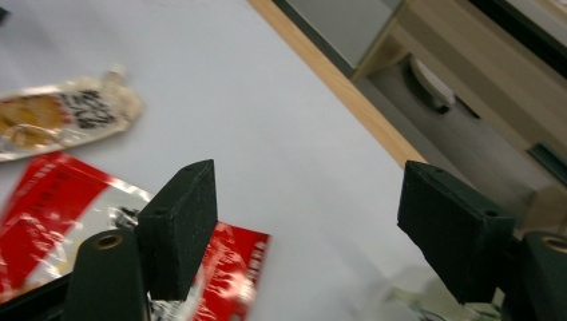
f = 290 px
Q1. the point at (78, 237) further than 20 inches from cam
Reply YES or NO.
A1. NO

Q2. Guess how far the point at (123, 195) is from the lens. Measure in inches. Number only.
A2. 10.5

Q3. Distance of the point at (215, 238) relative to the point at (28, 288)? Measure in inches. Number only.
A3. 5.4

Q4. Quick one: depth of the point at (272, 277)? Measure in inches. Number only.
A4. 11.0

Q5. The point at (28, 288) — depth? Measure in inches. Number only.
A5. 7.9

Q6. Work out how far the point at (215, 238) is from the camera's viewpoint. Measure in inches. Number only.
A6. 10.8

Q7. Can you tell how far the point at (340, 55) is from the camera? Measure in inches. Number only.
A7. 62.6

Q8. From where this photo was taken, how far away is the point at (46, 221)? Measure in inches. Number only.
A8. 8.8

